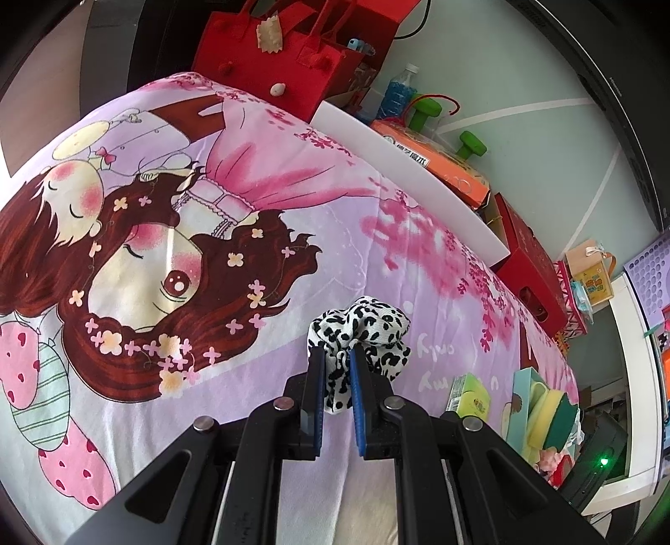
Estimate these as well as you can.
<question>Camera distance of the spot at (426, 87)? (in millimetres) No need to be exact.</question>
<answer>458</answer>
<question>The spot at (426, 87) and the spot at (480, 304): distance? (in millimetres) No need to be exact.</question>
<answer>534</answer>
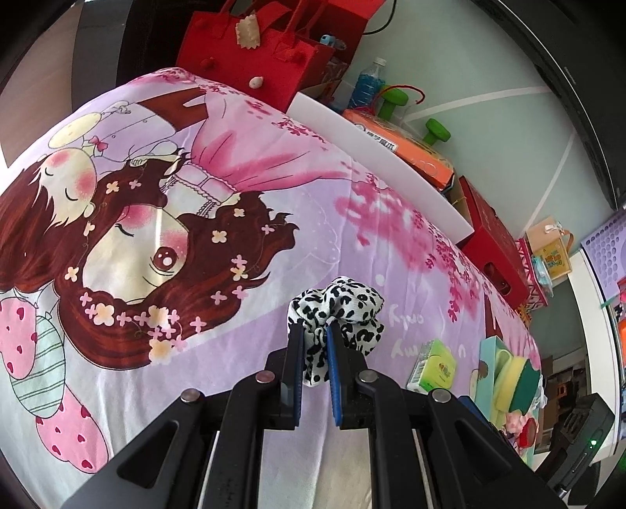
<question>Camera distance of the spot at (259, 253)? (in millimetres) No need to be exact.</question>
<answer>190</answer>
<question>The spot at (282, 159) and the spot at (259, 253): distance? (in millimetres) No need to be exact.</question>
<answer>135</answer>
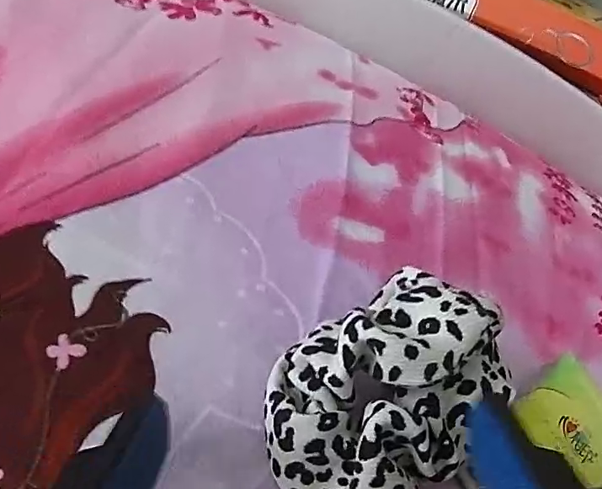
<question>Camera distance of the spot at (325, 382)? (in millimetres) No need to be exact.</question>
<answer>130</answer>
<question>The spot at (139, 46) and the spot at (102, 187): distance? (in millimetres) No need to be exact.</question>
<answer>89</answer>
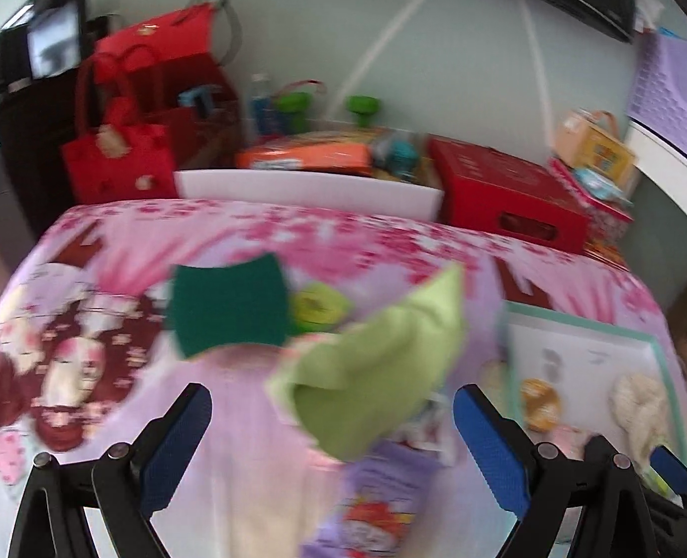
<question>Camera distance of the spot at (156, 379)? (in millimetres) No need to be exact.</question>
<answer>216</answer>
<question>The spot at (156, 379) and the spot at (521, 152): distance? (in millimetres) No need to be exact.</question>
<answer>864</answer>
